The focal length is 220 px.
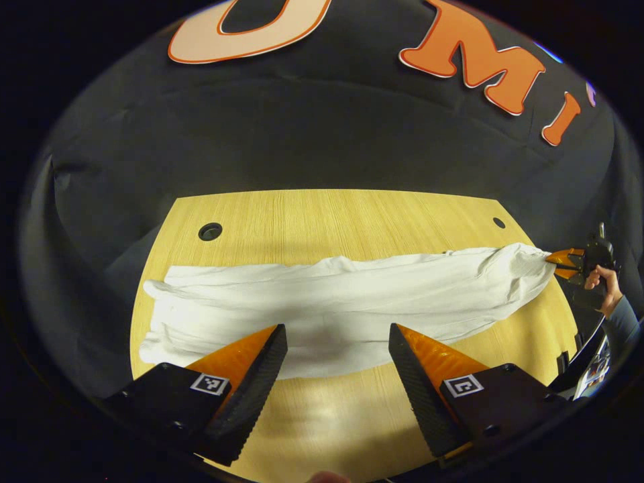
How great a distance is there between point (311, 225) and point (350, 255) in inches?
4.60

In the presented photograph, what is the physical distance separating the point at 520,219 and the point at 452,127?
651 millimetres

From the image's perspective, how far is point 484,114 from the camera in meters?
0.307

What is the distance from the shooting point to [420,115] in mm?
344

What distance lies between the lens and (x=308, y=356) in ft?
0.867

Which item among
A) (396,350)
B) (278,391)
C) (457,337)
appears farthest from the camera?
(457,337)

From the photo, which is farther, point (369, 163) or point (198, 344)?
point (369, 163)

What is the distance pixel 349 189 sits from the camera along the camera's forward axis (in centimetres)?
56.9

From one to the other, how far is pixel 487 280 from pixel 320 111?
21.93 inches

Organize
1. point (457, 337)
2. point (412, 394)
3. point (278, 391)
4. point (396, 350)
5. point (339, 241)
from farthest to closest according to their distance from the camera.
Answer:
1. point (339, 241)
2. point (457, 337)
3. point (278, 391)
4. point (396, 350)
5. point (412, 394)

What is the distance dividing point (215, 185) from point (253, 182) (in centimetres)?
10.5

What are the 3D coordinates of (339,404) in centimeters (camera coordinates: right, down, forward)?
(1.9, 26.1, 21.8)

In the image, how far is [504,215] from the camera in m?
0.618

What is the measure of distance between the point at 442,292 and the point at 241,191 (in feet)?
1.786

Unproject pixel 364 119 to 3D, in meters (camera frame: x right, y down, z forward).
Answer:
(0.080, -0.279, 0.361)

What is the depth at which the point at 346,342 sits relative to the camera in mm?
283

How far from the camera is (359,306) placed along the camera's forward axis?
1.076 ft

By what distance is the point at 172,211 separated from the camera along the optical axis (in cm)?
46.8

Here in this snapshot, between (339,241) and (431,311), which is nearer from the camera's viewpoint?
(431,311)

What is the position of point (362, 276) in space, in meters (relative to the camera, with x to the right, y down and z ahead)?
(0.070, 0.070, 0.363)

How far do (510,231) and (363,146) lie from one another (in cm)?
62.3

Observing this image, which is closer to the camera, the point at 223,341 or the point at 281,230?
the point at 223,341

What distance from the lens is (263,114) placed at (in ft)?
1.078
